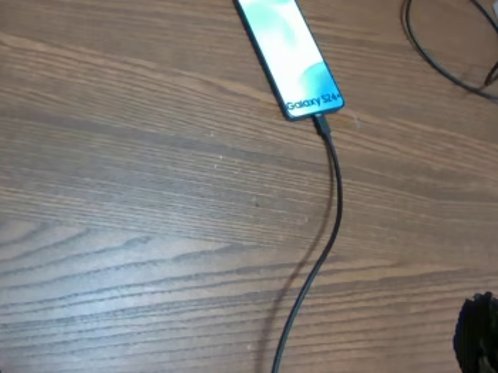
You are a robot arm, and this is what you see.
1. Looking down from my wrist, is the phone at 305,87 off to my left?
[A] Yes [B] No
[B]
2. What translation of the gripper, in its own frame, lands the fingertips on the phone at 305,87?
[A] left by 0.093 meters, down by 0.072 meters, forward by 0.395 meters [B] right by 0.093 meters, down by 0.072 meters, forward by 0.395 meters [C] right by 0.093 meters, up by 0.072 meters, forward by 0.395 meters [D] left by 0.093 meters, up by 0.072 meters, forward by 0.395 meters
[B]
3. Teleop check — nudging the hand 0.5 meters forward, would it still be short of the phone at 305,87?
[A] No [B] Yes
[A]
